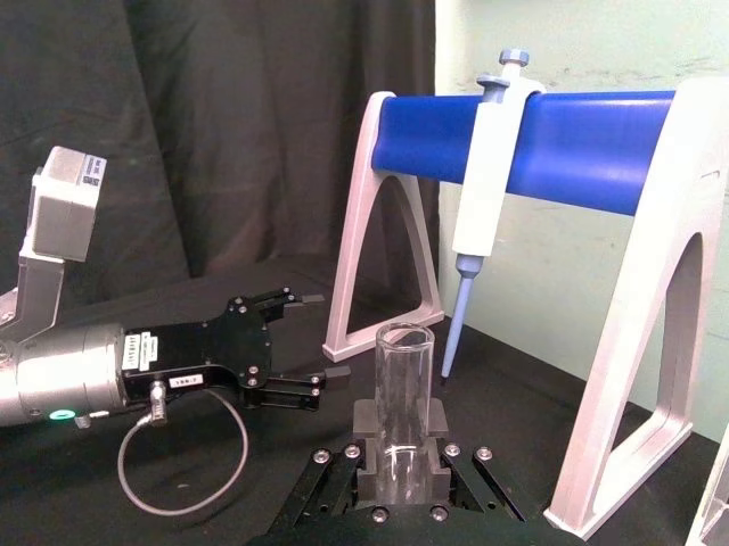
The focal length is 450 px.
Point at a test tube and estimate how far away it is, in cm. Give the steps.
Pixel: (403, 349)
Edge pixels: (376, 413), (428, 414)
Span in the image = sqrt((428 - 376)**2 + (414 - 413)**2) = 52 px
Physical span ~ 1.7 cm
Depth = focal length * physical span / span in the image = 450 * 1.7 / 52 = 14.7 cm
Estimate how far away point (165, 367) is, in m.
0.30
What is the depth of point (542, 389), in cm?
44.6
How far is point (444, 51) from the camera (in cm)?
82.3
